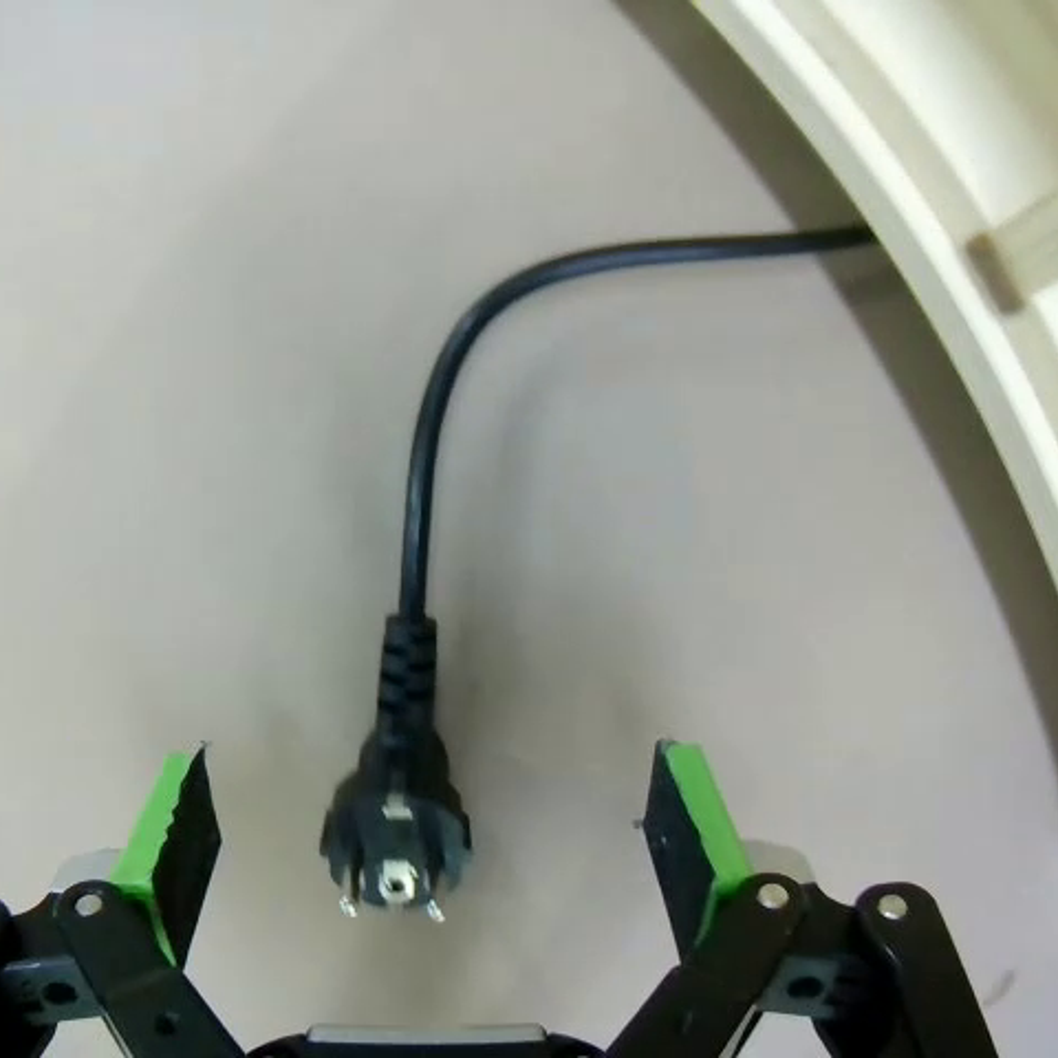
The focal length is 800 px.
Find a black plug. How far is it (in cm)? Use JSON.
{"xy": [397, 825], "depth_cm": 17.6}
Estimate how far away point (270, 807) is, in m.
0.21
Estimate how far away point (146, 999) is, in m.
0.08
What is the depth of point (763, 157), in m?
0.21
